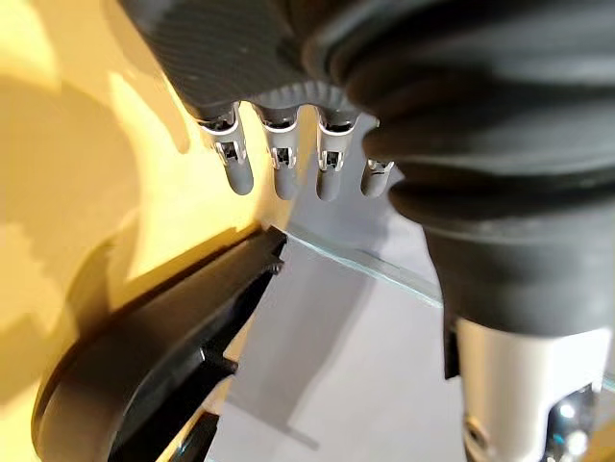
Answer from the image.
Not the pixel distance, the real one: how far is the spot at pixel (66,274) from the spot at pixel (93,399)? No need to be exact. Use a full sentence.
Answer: The 3D distance between the spot at pixel (66,274) and the spot at pixel (93,399) comes to 0.06 metres.
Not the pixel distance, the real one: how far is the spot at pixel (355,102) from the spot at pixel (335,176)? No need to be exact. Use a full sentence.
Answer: The 3D distance between the spot at pixel (355,102) and the spot at pixel (335,176) comes to 0.09 metres.
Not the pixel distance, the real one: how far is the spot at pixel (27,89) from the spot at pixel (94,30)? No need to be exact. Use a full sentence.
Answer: The 3D distance between the spot at pixel (27,89) and the spot at pixel (94,30) comes to 0.03 metres.
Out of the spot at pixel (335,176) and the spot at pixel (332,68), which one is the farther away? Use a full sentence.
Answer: Out of the spot at pixel (335,176) and the spot at pixel (332,68), the one further from the camera is the spot at pixel (335,176).
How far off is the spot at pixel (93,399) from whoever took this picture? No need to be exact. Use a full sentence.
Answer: The spot at pixel (93,399) sits 0.13 metres from the camera.
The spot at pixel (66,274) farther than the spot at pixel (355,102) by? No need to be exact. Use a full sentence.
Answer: From the viewpoint, the spot at pixel (66,274) is farther than the spot at pixel (355,102) by approximately 0.06 metres.
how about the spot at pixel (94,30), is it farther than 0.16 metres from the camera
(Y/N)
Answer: N
